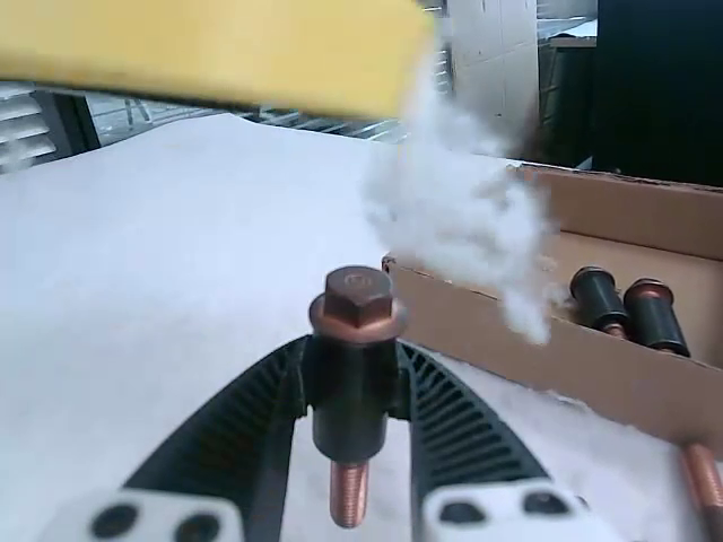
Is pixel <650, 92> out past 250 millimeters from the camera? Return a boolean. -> true
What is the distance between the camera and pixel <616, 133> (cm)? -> 64.2 centimeters
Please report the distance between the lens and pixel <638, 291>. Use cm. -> 24.3 centimeters
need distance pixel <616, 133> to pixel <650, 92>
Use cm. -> 6.5 centimeters
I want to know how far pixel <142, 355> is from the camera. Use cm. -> 26.3 centimeters
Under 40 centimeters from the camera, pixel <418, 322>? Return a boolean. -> true
